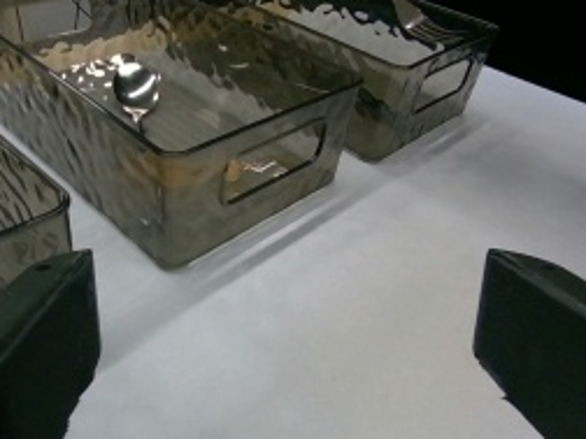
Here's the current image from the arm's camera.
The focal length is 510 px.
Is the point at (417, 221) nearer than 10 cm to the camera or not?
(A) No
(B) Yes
A

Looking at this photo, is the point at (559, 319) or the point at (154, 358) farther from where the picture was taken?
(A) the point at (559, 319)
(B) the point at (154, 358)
B

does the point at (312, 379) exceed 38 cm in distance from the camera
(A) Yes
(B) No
B

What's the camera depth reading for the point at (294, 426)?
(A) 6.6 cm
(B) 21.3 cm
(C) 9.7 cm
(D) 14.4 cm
B

